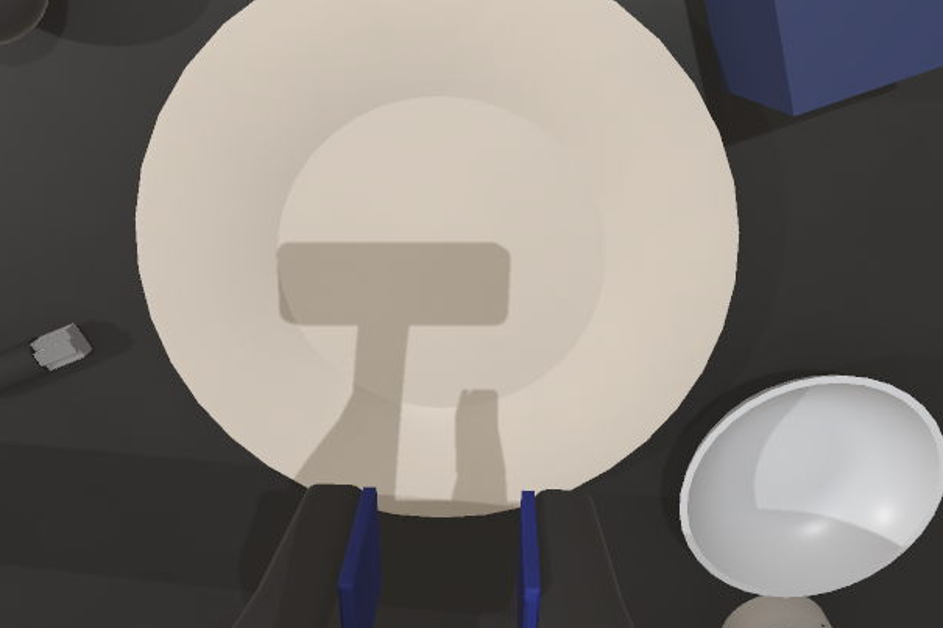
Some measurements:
how about the block at x=840, y=17, up or down from the tool axis in the gripper cam?
[1] up
[2] down
[1] up
300 mm forward along the gripper axis — would that still leave it short of the plate at x=437, y=229?
[1] Yes
[2] No
[2] No
Please estimate how far the block at x=840, y=17 lies ahead of the gripper tips along its pointing axis.
[1] 151 mm
[2] 102 mm
[2] 102 mm
